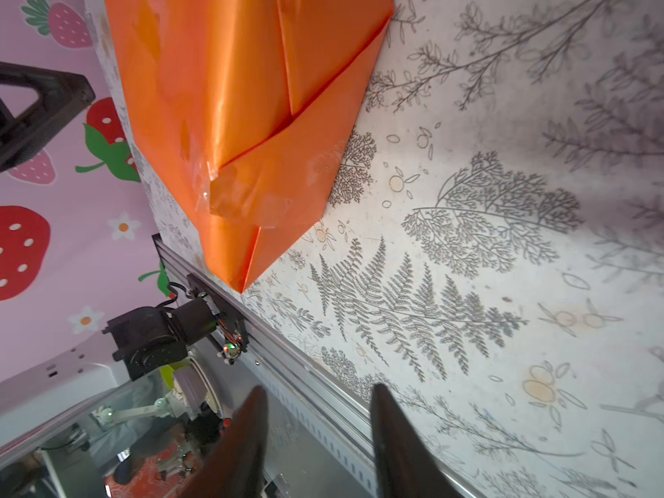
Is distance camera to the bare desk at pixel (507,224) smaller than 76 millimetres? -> No
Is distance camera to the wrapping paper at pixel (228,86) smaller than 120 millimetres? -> Yes
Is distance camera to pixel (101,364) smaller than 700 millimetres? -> Yes
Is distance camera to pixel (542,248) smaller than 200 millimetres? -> Yes
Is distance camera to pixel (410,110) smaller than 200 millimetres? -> Yes
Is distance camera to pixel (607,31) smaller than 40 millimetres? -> No
